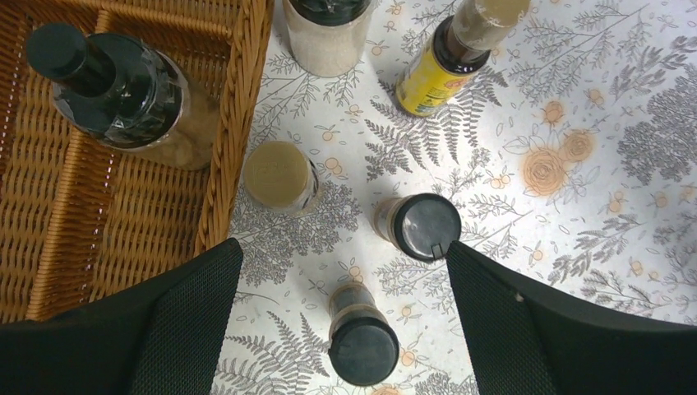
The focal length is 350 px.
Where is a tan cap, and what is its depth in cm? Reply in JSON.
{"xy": [274, 173], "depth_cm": 15.5}
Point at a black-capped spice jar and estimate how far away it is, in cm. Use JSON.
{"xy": [364, 349], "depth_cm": 20.3}
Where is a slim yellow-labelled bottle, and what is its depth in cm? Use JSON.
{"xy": [451, 58], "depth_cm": 20.6}
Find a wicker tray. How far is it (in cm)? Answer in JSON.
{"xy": [109, 217], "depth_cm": 28.3}
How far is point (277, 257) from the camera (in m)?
0.30
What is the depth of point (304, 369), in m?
0.30
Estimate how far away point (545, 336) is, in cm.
7.7
